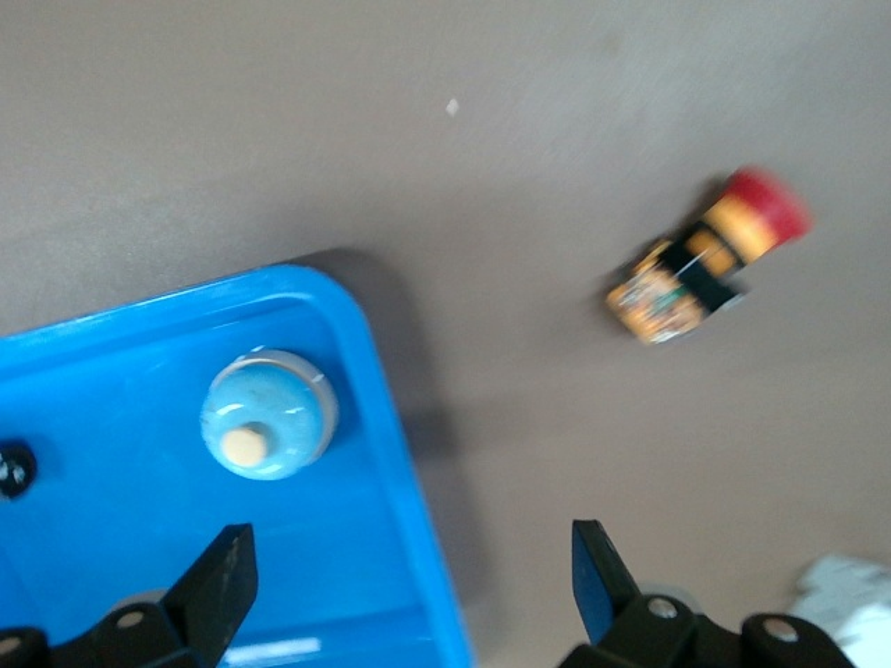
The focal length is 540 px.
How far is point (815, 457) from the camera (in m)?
0.274
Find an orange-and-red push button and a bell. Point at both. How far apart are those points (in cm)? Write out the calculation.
Orange-and-red push button: pixel (703, 265), depth ≈ 22.2 cm
Bell: pixel (267, 414), depth ≈ 24.8 cm
Gap in the image plane ≈ 20.0 cm
Depth gap = 24.8 − 22.2 = 2.6 cm
Straight-line distance = √(gap in the image plane² + depth gap²) = √(20.0² + 2.6²) = 20.2 cm
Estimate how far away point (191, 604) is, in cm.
11.4
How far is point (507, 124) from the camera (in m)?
0.238
